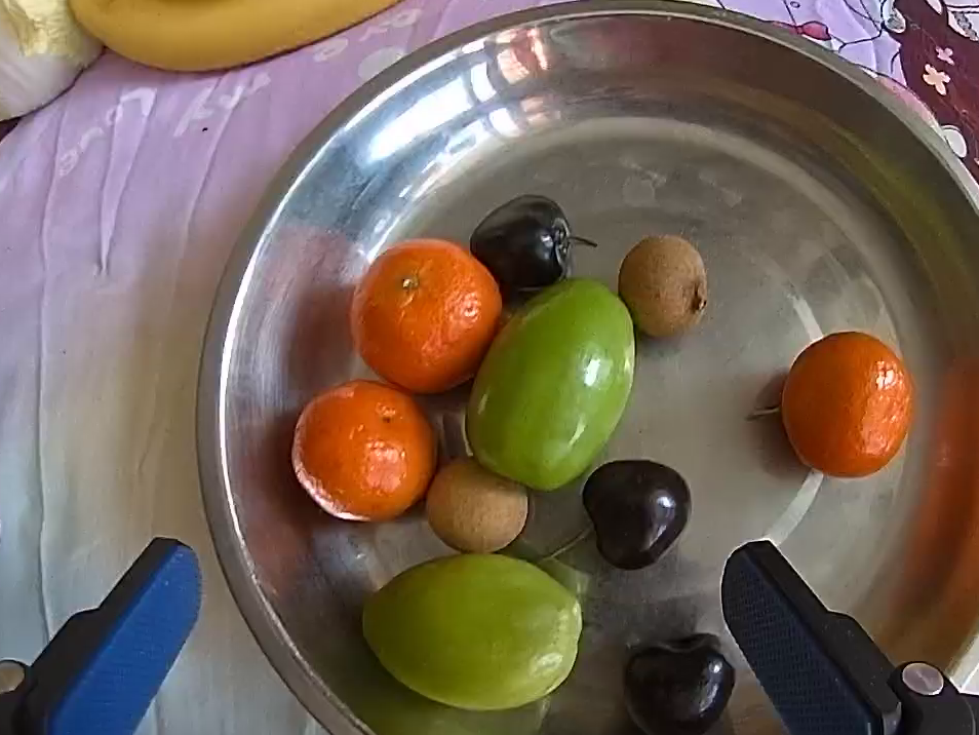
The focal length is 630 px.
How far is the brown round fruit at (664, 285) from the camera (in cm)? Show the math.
Real span: about 2.6 cm
Edge pixels: (642, 240), (687, 329)
Span in pixels = sqrt((687 - 642)^2 + (329 - 240)^2) = 100 px
Distance = focal length * real span / span in pixels = 630 * 2.6 / 100 = 16.4 cm
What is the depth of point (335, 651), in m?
0.147
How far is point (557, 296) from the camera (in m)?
0.156
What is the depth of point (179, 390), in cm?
19.8
